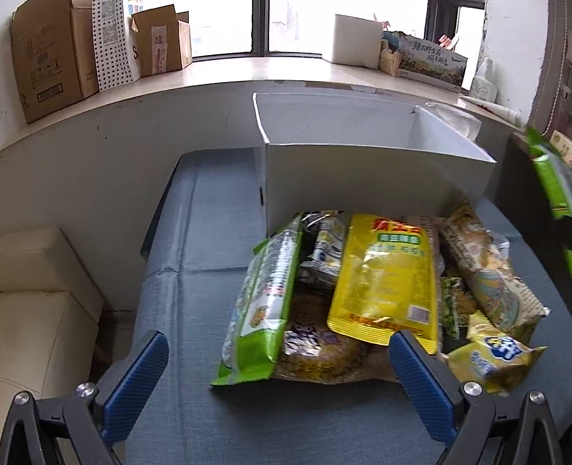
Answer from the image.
How do the small yellow bag @ (490, 358) and the white box @ (373, 171) compare, which is closer to the camera?
=> the small yellow bag
Give me the depth of the green pack @ (264, 297). Give it in cm. Roughly is fine. Don't use digits.
=> eighteen centimetres
How do the point at (419, 403) and the beige pack @ (485, 271) compare, which is closer to the camera?
=> the point at (419, 403)
What depth would a depth sensor at the camera report for the point at (111, 57), in cm? Roughly is fine. Don't use digits.
=> forty-eight centimetres
How far from the camera would you say the point at (114, 114) is, in cm? Roughly is fine. Don't use digits.
=> thirty-nine centimetres
